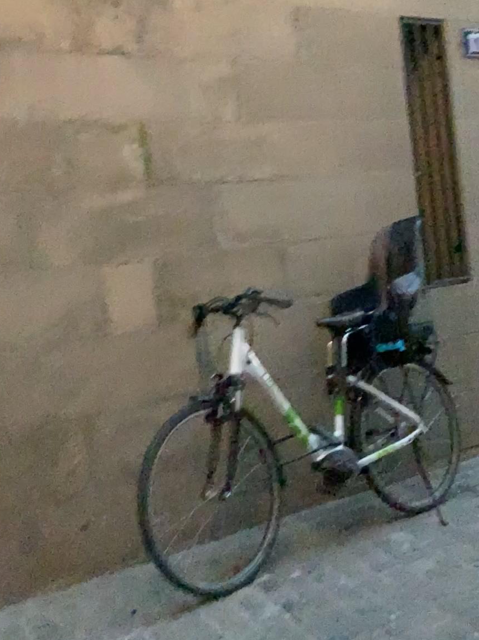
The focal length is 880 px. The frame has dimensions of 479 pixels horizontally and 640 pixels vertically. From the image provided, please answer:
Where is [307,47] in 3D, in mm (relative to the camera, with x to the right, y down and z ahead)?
(329, -1324, 4190)

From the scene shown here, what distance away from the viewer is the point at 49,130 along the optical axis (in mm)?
3395

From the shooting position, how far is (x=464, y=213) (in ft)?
15.9

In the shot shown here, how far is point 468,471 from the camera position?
4497 mm

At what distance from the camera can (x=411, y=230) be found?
14.6 ft

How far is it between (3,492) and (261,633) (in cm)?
107

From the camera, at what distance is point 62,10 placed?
11.2 ft

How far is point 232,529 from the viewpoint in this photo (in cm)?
390

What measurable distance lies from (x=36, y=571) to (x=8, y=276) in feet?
3.64

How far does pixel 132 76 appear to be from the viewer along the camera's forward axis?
3.62m

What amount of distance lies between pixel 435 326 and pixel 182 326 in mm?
1665

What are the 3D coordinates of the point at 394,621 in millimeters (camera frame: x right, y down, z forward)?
(514, 996, 2987)

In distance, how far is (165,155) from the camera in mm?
3715

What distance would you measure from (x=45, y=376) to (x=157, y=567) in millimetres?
847

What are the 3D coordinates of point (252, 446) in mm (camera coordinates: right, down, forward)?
(61, 563, 3964)

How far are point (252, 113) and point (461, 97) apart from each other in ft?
4.83

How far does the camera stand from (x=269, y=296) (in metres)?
3.97
